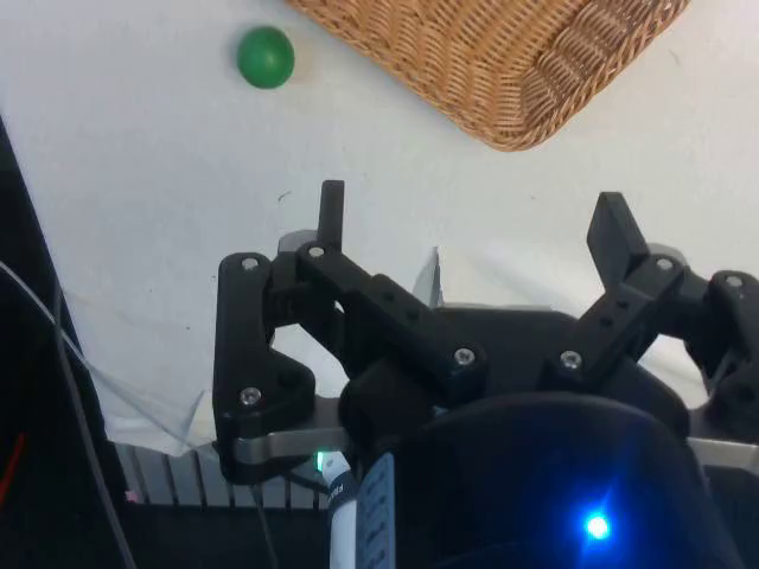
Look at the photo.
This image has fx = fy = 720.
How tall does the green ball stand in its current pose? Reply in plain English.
In this pose, the height of the green ball is 4.1cm.

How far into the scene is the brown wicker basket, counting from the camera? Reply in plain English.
The camera is separated from the brown wicker basket by 55.9cm.

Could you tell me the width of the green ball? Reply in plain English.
The true width of the green ball is 4.0cm.

